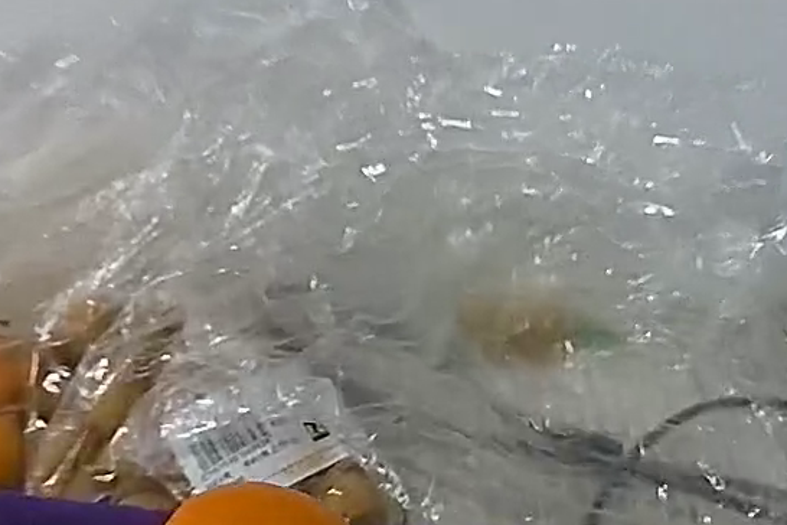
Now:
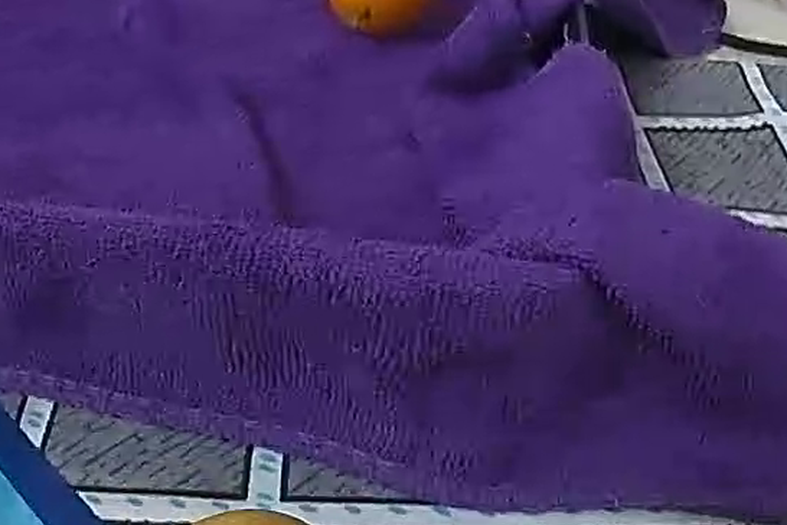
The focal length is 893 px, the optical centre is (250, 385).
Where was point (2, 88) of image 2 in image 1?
out of view
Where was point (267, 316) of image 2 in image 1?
out of view
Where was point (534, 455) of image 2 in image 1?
out of view
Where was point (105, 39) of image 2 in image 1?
out of view
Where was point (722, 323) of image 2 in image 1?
out of view
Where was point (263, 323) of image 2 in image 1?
out of view
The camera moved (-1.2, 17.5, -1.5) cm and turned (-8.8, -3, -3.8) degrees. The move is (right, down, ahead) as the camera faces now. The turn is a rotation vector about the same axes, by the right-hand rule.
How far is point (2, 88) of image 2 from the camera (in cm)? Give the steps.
Same point in image 1: out of view, so can't triangulate
Depth by eye: about 22.5 cm
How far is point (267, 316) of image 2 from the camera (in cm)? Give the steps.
Same point in image 1: out of view, so can't triangulate
Depth by eye: about 13.1 cm
